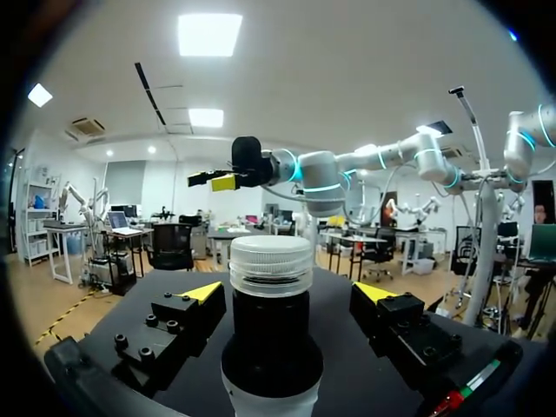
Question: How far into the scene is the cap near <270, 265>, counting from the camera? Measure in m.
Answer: 0.077 meters.

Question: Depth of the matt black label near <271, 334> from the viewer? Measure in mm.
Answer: 76 millimeters.

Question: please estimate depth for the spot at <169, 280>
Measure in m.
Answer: 0.455 meters.

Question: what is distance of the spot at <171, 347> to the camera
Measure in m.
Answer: 0.048 meters.

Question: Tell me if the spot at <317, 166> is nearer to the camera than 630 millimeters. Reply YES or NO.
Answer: YES.

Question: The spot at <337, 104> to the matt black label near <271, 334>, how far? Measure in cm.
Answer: 237.2 centimeters.

